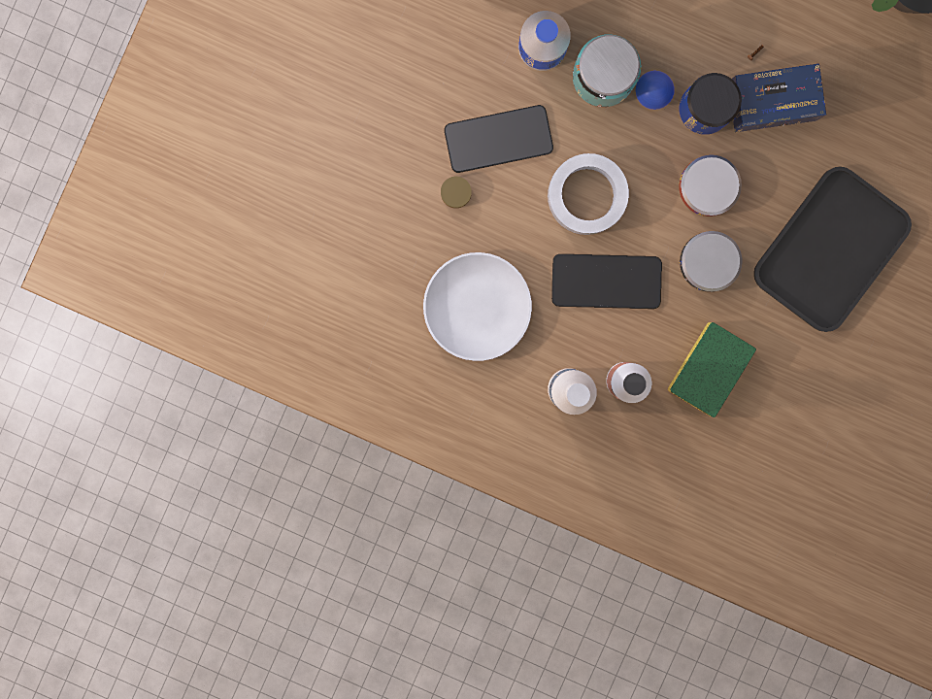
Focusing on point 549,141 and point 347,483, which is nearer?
point 549,141

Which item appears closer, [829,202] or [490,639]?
[829,202]

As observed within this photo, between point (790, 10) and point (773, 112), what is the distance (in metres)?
0.177

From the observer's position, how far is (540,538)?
3.466 meters

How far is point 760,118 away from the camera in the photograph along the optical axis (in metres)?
2.613

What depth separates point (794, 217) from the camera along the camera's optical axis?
2.679 meters

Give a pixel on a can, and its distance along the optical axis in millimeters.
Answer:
(710, 103), 2582 millimeters

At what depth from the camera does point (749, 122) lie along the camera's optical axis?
2.613 metres

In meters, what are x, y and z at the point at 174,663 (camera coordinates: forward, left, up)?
(3.469, 0.534, -0.575)

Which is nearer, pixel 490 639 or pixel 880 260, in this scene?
pixel 880 260

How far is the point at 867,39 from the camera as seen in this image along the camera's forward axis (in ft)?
8.828

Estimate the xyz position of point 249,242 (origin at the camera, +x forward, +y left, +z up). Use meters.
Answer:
(2.694, 0.309, 0.153)

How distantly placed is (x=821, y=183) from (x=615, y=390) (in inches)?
16.84

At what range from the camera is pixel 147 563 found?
11.374ft

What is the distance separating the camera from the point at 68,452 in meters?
3.464

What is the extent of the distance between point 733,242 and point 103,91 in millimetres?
1346

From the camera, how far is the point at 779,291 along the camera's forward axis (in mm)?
2692

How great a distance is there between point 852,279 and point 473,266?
0.540 meters
